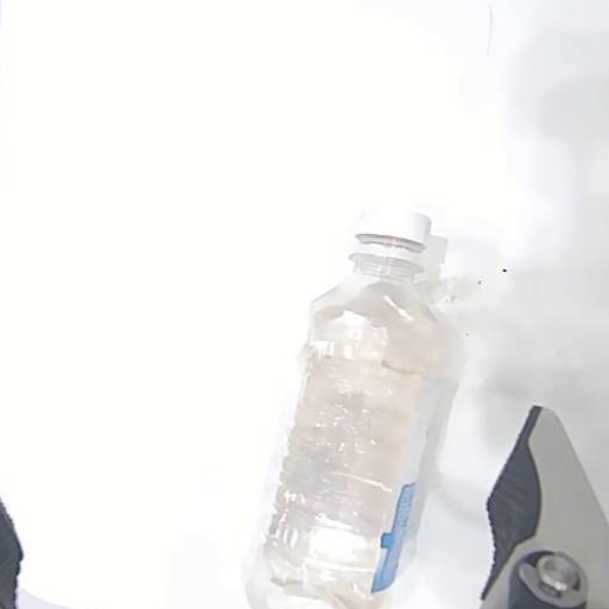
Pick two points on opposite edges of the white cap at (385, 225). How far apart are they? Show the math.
Actual size: about 2.8 cm
Edges: (358, 220), (428, 234)
Size in the image = sqrt((428 - 358)^2 + (234 - 220)^2) = 71 px
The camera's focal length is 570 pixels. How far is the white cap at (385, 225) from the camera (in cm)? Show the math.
Depth = focal length * actual size / size in the image = 570 * 2.8 / 71 = 22.5 cm
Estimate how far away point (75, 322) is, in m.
0.334
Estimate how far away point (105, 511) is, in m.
0.336
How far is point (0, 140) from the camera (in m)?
0.345
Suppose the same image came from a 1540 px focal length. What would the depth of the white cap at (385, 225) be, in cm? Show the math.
Depth = focal length * actual size / size in the image = 1540 * 2.8 / 71 = 60.7 cm
